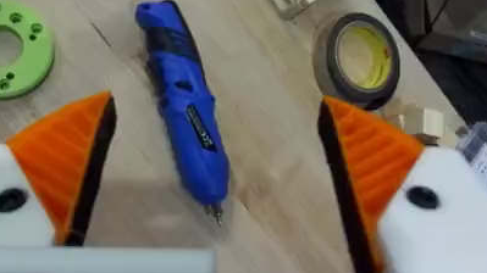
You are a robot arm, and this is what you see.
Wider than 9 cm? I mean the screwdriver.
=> No.
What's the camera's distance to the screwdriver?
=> 41.5 cm.
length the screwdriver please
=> 22.6 cm.
